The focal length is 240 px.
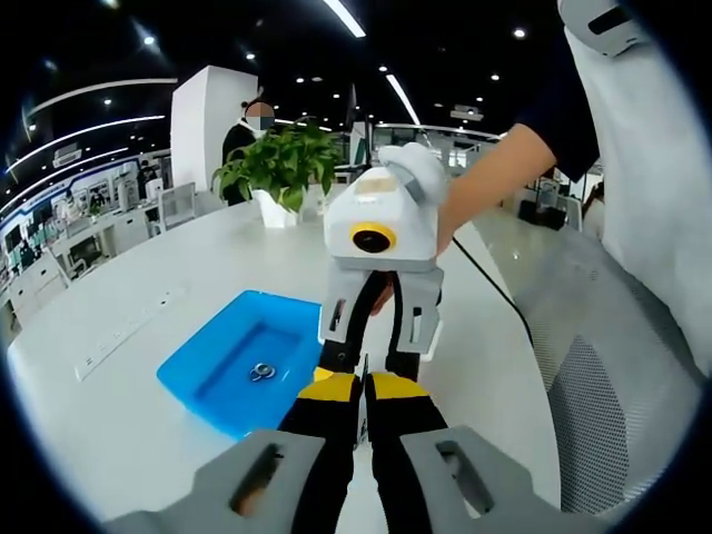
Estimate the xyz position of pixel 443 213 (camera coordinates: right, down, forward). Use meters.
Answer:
(0.077, -0.052, 0.206)

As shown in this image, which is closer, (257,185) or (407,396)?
(407,396)

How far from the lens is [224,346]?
0.753 feet

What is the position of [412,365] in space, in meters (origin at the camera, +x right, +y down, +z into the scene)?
(0.034, 0.065, 0.145)

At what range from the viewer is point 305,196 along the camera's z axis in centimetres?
62.6

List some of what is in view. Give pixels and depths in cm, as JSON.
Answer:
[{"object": "potted plant", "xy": [284, 167], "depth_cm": 56.0}]

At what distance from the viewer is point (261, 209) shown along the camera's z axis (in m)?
0.70

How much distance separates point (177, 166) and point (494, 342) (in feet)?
12.66

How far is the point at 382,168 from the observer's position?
145 mm

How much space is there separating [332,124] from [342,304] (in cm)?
578.7

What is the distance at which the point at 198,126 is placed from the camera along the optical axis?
2.05 meters

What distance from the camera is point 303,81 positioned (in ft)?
10.46

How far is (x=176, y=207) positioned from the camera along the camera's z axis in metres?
1.82

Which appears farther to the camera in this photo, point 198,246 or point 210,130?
point 210,130

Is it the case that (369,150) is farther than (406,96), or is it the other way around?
(406,96)

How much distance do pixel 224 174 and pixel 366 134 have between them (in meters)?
1.58

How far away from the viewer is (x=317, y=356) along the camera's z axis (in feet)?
0.78

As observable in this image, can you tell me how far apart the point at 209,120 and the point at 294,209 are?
2856mm
